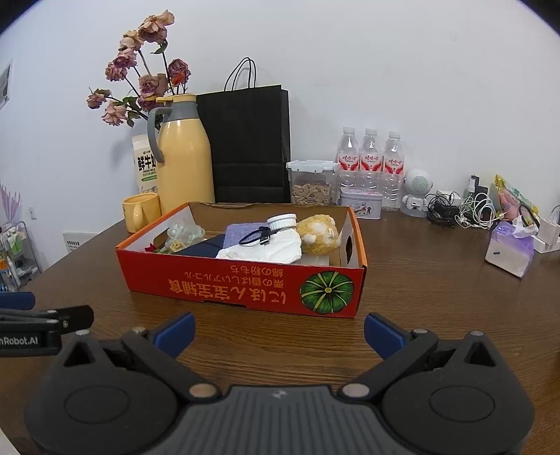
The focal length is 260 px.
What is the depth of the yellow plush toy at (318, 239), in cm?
33.8
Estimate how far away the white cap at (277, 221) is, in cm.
35.0
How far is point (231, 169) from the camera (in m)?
0.65
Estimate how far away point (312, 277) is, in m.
0.27
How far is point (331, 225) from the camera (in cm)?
33.4
